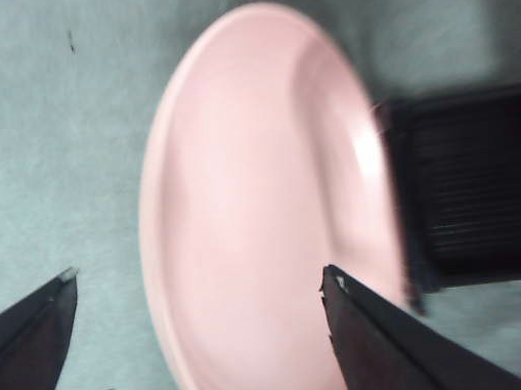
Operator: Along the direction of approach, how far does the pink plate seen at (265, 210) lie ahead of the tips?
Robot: 0.126m forward.
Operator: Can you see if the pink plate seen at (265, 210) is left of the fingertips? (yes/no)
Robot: no
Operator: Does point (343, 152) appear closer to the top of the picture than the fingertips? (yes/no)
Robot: Yes.
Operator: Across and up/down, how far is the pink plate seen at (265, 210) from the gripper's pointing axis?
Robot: 0.034m right / 0.039m down.
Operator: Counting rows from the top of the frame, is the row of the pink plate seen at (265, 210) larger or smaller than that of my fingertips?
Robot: Smaller.
